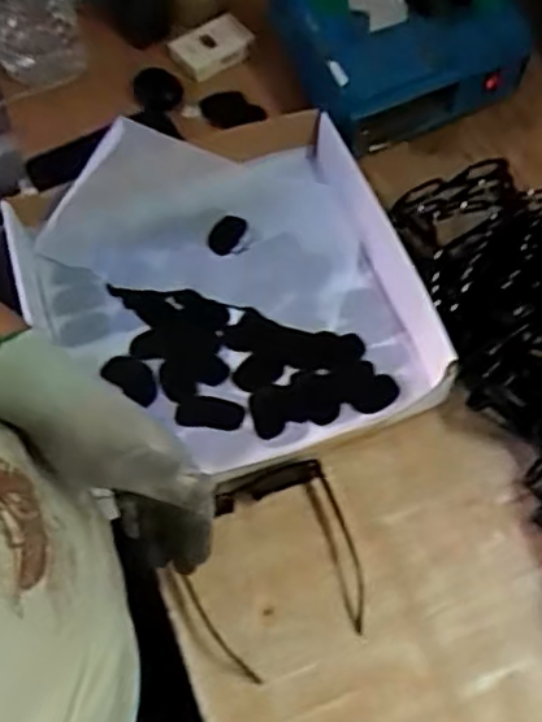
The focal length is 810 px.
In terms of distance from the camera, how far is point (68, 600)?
1.558 feet

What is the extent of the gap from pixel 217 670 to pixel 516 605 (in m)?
0.253

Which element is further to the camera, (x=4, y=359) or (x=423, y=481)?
(x=423, y=481)

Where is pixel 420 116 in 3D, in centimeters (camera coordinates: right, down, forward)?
(17.0, -27.9, 90.0)

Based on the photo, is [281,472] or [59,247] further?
[59,247]

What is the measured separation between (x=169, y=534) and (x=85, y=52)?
0.648 meters

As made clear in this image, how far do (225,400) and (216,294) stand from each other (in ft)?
0.391

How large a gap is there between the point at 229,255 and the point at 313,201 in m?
0.104

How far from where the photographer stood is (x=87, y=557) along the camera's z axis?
52.2cm

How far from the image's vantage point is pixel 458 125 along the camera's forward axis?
896 millimetres

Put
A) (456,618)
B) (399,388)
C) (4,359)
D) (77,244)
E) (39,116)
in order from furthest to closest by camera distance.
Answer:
(39,116) → (77,244) → (399,388) → (456,618) → (4,359)

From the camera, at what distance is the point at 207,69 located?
947mm

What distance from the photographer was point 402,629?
66.9 centimetres

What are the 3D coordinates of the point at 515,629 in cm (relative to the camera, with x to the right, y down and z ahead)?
(20.4, 22.3, 66.1)

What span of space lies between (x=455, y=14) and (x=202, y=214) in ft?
1.126

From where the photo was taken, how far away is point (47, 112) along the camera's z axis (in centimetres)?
99.2

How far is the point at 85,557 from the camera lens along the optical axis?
51.8 cm

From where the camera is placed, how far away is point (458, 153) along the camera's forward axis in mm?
881

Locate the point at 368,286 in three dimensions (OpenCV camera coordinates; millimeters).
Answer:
(98, -75, 802)

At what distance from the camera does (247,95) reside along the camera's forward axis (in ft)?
3.034

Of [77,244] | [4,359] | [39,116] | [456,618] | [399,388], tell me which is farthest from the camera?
[39,116]

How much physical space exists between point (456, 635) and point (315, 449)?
0.200 metres

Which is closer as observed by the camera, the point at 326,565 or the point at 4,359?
the point at 4,359
